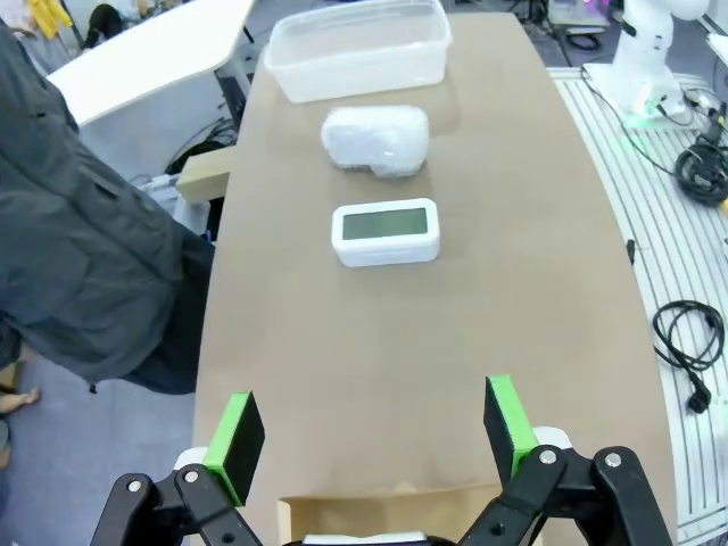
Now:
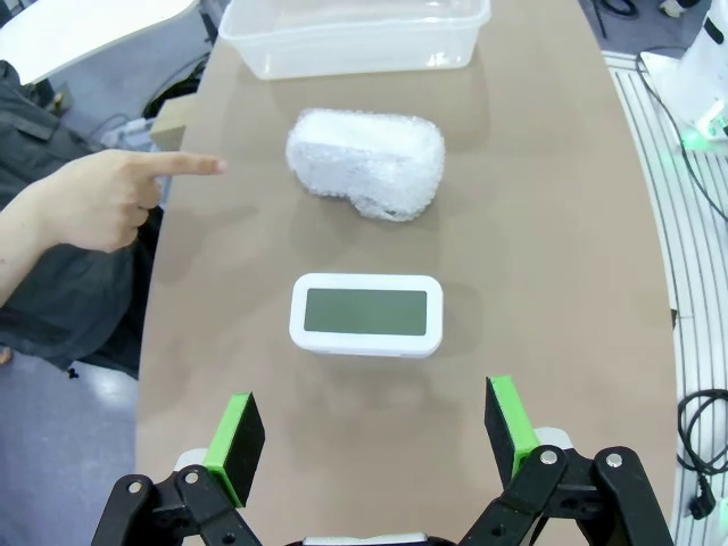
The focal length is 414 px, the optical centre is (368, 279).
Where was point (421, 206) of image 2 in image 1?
[417, 164]
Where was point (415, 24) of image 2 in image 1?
[401, 51]
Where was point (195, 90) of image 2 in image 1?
[212, 151]
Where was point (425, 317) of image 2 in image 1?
[426, 223]
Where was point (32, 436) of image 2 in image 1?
[59, 470]
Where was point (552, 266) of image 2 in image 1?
[514, 196]
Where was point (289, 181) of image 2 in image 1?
[322, 164]
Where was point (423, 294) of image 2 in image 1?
[423, 209]
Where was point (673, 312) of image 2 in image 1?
[631, 244]
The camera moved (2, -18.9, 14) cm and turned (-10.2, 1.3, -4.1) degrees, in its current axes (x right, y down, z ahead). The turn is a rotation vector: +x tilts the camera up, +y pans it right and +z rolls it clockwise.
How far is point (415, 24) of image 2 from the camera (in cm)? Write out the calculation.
Same point in image 1: (401, 51)
Lens distortion: too large to triangulate
Depth ≈ 39.1 cm
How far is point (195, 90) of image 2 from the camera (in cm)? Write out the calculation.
Same point in image 1: (212, 151)
Lens distortion: too large to triangulate
Depth ≈ 177.1 cm
